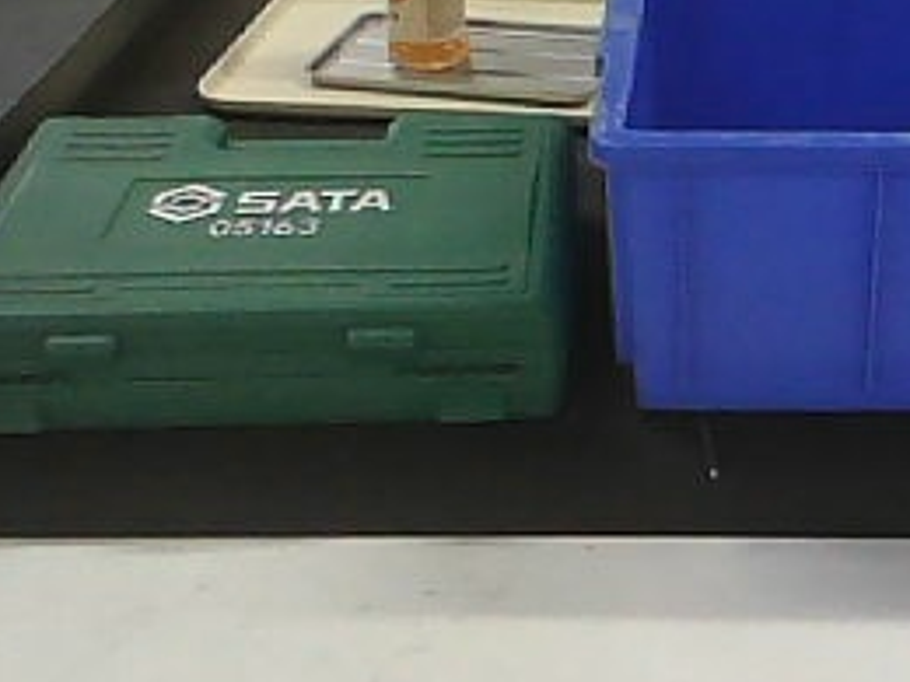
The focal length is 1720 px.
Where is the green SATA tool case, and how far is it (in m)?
(85, 274), 0.948 m
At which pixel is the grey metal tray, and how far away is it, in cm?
(509, 64), 137.5 cm
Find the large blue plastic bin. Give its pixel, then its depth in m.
(848, 169), 0.863 m
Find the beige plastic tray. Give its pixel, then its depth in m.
(267, 61), 1.383 m
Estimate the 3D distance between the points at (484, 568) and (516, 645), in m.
0.061
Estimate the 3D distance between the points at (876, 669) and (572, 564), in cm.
17.2
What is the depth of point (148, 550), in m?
0.916
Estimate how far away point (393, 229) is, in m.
0.990
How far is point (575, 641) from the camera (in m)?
0.849
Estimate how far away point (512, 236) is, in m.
0.984
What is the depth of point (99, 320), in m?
0.914
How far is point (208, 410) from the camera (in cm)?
92.9
